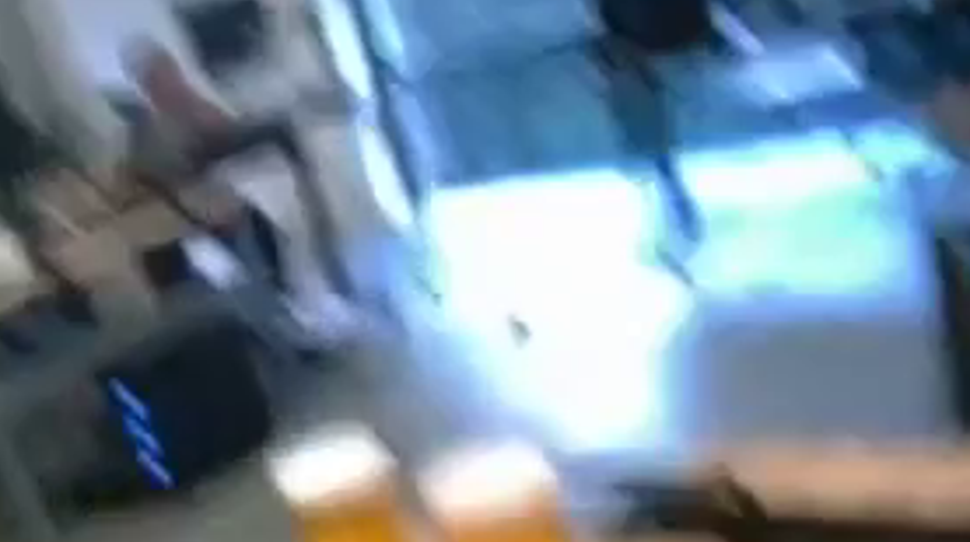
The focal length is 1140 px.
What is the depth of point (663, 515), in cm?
75.7
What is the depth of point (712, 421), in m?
2.798
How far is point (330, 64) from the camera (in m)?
4.501
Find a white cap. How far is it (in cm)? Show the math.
Location: (330, 466)
Endpoints: (276, 477), (388, 449)
Size in pixels = √((388 − 276)² + (477 − 449)²) = 115 px
Actual size ≈ 4.6 cm
Depth = focal length × actual size / size in pixels = 1140 × 4.6 / 115 = 45.6 cm
